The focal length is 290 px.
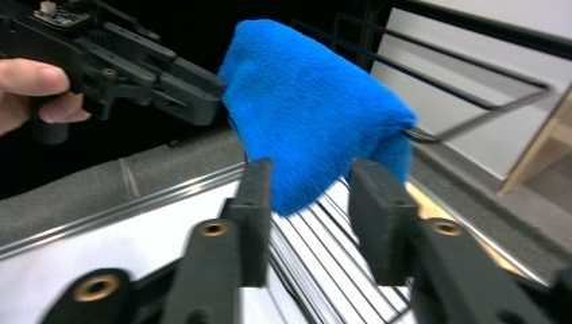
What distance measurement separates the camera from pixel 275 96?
0.577 ft

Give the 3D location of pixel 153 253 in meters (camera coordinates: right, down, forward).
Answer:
(-0.171, 0.118, 0.377)

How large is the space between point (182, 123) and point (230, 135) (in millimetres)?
303

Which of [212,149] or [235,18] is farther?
[212,149]

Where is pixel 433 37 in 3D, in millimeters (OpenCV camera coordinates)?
(673, -566, 1321)

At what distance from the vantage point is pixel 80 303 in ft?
0.172

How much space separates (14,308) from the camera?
32.1 cm

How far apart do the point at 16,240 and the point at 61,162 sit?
0.325 metres

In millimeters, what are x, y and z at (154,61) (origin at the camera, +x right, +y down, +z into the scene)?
(-94, -72, 209)

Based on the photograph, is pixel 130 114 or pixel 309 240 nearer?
pixel 309 240

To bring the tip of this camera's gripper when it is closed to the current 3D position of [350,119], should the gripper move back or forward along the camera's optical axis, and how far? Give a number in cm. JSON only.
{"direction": "forward", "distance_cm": 2.6}

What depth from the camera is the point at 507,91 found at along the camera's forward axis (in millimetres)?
1133

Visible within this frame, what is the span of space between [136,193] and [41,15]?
1258 millimetres

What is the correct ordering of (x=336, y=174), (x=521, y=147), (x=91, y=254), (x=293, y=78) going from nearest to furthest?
(x=336, y=174)
(x=293, y=78)
(x=91, y=254)
(x=521, y=147)

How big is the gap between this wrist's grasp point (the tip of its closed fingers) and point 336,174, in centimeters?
3.7

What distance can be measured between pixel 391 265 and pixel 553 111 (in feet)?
4.443

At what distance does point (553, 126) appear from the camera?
1.061m

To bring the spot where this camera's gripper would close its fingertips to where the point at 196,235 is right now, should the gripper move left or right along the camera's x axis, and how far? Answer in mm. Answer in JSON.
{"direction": "left", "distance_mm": 29}

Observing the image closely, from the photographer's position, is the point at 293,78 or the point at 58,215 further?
the point at 58,215

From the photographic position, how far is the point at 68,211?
1216 mm

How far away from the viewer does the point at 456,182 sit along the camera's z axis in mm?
1348

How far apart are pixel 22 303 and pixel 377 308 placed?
0.396 metres

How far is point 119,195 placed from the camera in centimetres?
128.7

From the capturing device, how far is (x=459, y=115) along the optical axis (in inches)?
52.51

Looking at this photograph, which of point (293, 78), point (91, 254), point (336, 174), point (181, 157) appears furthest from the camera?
point (181, 157)

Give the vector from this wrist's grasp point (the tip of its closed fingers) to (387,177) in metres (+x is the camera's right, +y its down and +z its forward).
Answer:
(0.021, -0.002, -0.027)

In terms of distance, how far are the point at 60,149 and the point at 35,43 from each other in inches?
49.31
